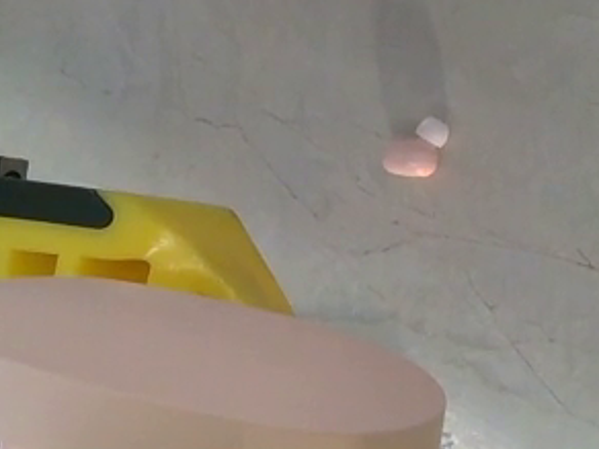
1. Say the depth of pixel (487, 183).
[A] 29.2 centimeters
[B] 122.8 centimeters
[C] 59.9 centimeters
A
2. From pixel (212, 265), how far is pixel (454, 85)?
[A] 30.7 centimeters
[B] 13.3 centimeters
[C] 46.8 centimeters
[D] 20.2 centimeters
D
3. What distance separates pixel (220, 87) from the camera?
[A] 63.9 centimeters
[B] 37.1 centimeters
B
